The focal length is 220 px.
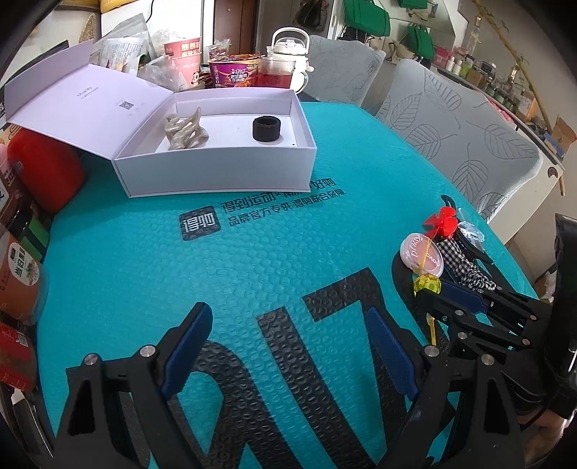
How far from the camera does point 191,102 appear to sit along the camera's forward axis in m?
0.31

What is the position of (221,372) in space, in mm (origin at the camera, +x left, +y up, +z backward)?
(46, -89, -131)

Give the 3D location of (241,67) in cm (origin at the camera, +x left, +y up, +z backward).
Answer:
(10.3, 40.0, -37.5)

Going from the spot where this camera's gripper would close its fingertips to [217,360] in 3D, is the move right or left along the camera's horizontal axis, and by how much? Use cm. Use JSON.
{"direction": "left", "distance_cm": 4.9}

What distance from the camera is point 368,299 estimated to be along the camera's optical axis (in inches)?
6.89

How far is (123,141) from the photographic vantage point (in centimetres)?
18.5

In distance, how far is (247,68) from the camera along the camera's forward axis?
384mm

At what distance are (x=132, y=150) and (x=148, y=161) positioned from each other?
0.06m

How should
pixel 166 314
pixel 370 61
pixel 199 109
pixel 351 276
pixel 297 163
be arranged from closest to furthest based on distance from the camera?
pixel 166 314, pixel 351 276, pixel 297 163, pixel 199 109, pixel 370 61

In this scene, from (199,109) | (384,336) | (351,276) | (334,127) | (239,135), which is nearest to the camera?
(384,336)

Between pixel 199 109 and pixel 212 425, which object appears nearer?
pixel 212 425

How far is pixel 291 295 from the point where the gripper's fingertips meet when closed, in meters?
0.04

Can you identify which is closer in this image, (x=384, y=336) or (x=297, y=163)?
(x=384, y=336)

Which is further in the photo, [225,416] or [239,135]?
[239,135]

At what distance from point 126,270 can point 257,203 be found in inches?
5.85

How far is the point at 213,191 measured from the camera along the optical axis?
0.753 feet

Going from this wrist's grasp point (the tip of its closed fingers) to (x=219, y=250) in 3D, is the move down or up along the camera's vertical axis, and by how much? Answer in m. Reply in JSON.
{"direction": "up", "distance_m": 0.029}

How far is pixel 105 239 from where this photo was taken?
179mm

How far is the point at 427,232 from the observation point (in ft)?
0.74

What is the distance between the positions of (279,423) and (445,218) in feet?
0.85

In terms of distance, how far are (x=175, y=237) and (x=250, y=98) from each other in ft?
0.95

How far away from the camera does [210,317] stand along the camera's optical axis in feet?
0.36

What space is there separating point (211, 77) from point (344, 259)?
525mm

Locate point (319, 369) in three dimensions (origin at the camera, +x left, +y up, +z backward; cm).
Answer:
(-2.3, -9.0, -13.9)

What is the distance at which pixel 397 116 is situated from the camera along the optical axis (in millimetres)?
453

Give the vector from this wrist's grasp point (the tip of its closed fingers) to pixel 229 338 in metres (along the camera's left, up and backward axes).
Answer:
(0.041, -0.034, -0.016)

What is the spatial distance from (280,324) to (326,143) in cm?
28.0
